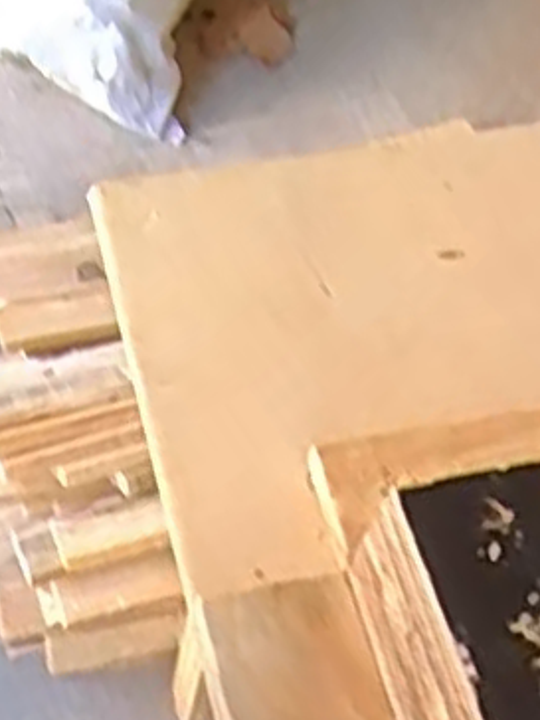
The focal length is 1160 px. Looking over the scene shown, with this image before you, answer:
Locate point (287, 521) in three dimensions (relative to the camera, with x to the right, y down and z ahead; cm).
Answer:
(0.6, 6.6, 50.5)

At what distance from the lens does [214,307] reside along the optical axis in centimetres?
55.7

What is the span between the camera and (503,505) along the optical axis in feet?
1.374

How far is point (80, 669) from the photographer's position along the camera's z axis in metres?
1.011

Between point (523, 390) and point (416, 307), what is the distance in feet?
0.203

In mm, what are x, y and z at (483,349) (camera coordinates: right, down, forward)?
(101, -7, 574)

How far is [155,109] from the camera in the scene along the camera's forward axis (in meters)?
1.420

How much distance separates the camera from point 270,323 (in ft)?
1.837

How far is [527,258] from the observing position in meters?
0.598

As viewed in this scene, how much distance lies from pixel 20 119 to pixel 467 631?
1.170m

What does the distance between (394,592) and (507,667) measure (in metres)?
0.056

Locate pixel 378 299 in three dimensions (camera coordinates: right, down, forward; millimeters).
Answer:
(52, -30, 575)

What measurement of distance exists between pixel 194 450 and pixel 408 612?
0.130 meters

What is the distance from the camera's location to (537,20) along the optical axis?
5.219ft

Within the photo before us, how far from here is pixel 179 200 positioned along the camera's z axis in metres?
0.588

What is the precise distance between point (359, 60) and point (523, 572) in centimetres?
123.7

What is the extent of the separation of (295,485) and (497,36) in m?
1.203

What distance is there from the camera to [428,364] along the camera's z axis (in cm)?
56.5
